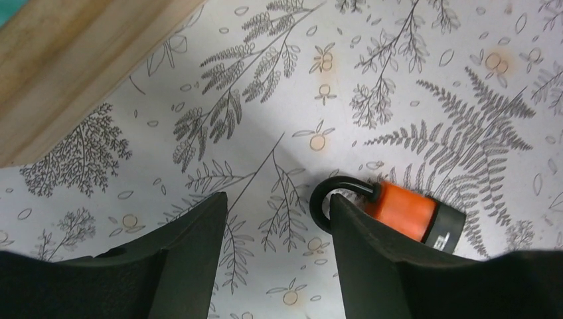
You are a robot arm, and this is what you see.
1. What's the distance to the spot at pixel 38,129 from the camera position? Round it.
That's 0.12 m.
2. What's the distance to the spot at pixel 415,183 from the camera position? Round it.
That's 0.16 m.
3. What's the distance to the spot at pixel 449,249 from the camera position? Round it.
That's 0.15 m.
